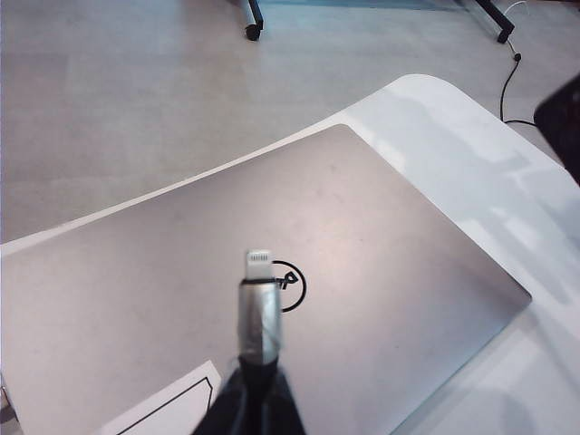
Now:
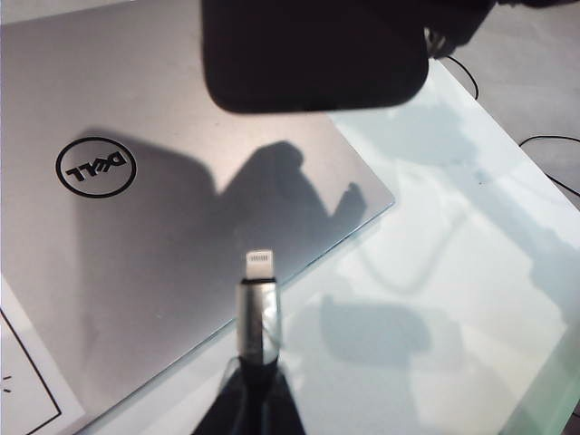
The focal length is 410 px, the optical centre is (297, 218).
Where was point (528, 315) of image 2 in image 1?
out of view
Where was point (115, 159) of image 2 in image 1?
[290, 278]
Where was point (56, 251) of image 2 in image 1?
hidden
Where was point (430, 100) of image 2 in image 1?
[543, 191]
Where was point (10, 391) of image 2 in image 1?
out of view
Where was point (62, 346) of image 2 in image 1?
out of view
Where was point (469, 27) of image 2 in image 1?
moved
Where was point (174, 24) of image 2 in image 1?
[315, 160]
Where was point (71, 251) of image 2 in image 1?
hidden
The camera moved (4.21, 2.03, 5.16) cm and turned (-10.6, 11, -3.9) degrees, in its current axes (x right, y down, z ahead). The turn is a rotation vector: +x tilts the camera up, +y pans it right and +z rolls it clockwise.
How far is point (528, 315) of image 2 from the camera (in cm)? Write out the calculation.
In image 1: out of view, so can't triangulate
Depth ≈ 31.6 cm
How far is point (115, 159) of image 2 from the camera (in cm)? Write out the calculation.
In image 1: (290, 278)
Lens distortion: small
Corrected for the turn = (290, 278) rotated by (10.6, -11, 3.9) degrees = (209, 199)
Shift in x = 209 − 115 = 94 px
Pixels from centre = 209 − 297 = -88 px
Depth = (focal length × move right − pixels from centre × move ahead) / shift = (410 × 4.21 − (-88) × 5.16) / 94 = (1726.1 − (-454.08)) / 94 = 2180.18 / 94 = 23.2 cm
